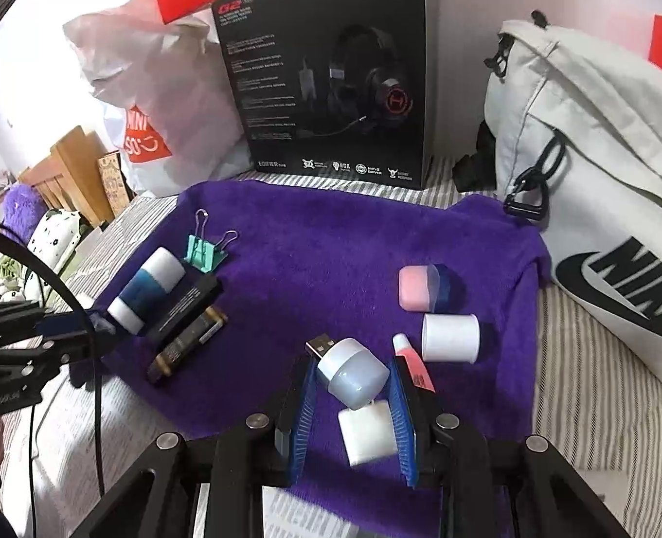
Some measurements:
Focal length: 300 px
Work out how far the surface at (298, 43) is from the camera's viewpoint. Reply in plain English.
The estimated depth of the surface at (298, 43) from the camera is 21.7 centimeters.
How far back from the lens is the surface at (451, 358)? Reply in plain English.
The estimated depth of the surface at (451, 358) from the camera is 15.7 centimeters.
Depth of the surface at (394, 57) from the viewer? Reply in plain English.
From where the picture was taken, the surface at (394, 57) is about 20.2 centimeters away.
The surface at (459, 77) or the surface at (240, 403): which one is farther away from the camera? Reply in plain English.
Between the surface at (459, 77) and the surface at (240, 403), the one lying at greater depth is the surface at (459, 77).
If I drew a straight line from the surface at (451, 358) to the surface at (394, 57), how long would it be? Reply in plain English.
The surface at (451, 358) and the surface at (394, 57) sit about 23.5 centimeters from each other.
Report the depth value at the surface at (330, 361). Reply in plain English.
Seen from the camera, the surface at (330, 361) lies at a depth of 11.0 centimeters.
Estimate the distance from the camera to the surface at (573, 221). Reply in plain English.
Relative to the camera, the surface at (573, 221) sits at a depth of 14.4 centimeters.
distance from the surface at (330, 361) to the surface at (573, 221)? Reply in plain English.
Between the surface at (330, 361) and the surface at (573, 221), the distance is 17.3 centimeters.
